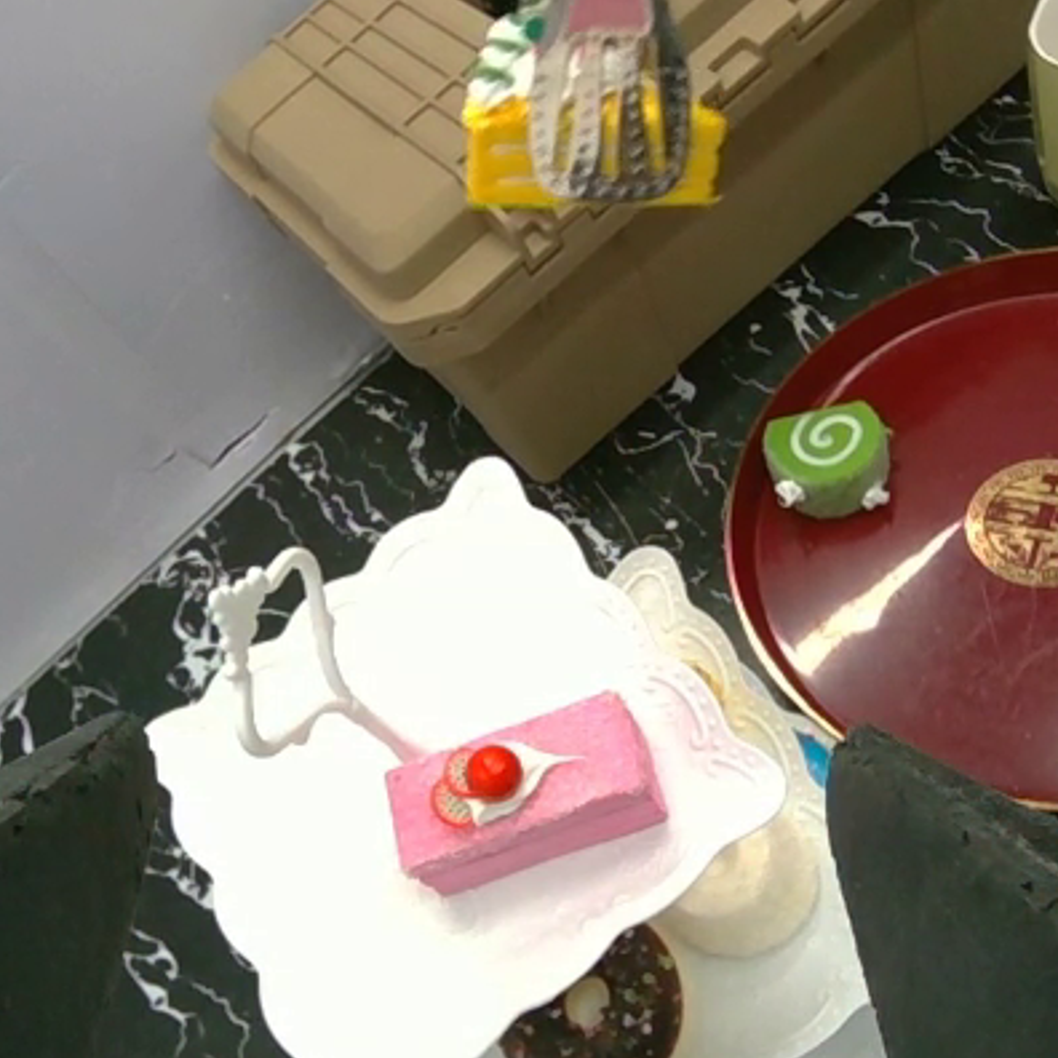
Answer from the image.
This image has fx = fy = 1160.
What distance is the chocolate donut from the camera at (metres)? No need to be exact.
0.37 metres.
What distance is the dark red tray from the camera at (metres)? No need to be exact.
0.53 metres.
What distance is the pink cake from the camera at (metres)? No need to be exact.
0.28 metres.
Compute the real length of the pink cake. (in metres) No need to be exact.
0.07 metres.
